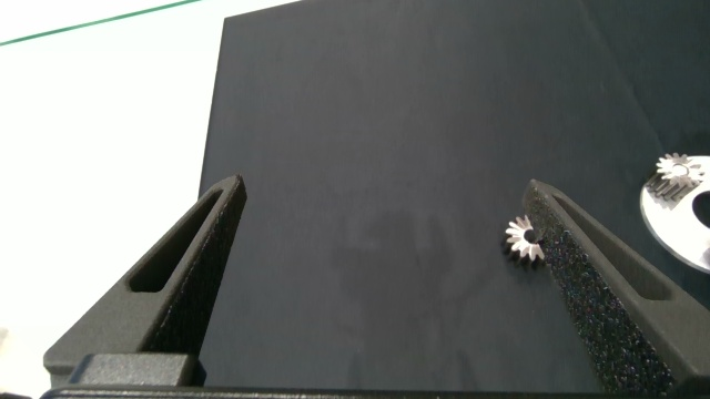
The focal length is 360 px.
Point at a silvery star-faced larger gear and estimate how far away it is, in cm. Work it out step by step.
Pixel: (521, 232)
Opposite edges: (514, 222), (529, 259)
Size in the image = √((529 - 514)² + (259 - 222)²) = 40 px
Actual size ≈ 4.1 cm
Distance from the camera = focal length · actual size / size in the image = 360 · 4.1 / 40 = 36.9 cm
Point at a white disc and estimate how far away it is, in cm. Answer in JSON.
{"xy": [673, 225], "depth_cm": 37.3}
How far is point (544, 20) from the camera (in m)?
0.55
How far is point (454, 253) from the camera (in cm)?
40.4
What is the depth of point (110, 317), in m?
0.07
